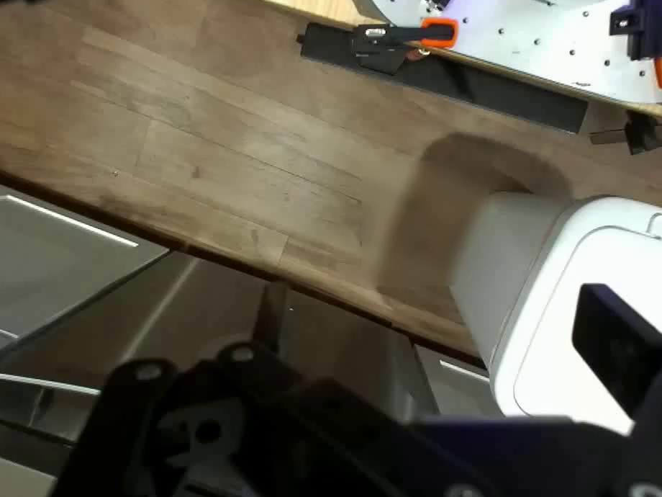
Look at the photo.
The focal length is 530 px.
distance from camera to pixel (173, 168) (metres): 1.4
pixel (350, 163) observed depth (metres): 1.4
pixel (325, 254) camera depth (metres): 1.4
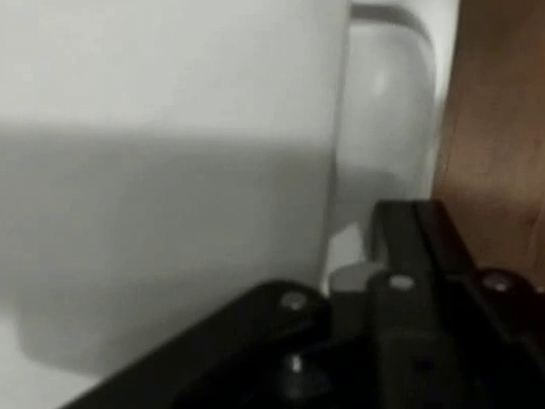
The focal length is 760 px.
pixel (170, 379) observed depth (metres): 0.1
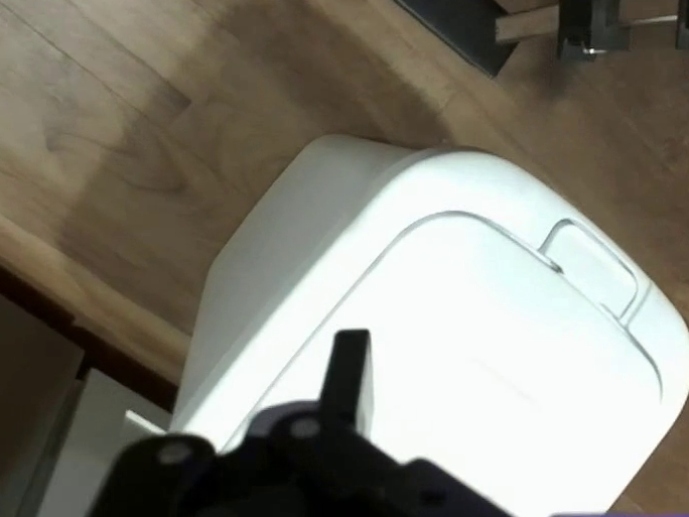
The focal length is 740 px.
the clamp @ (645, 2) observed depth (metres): 0.3
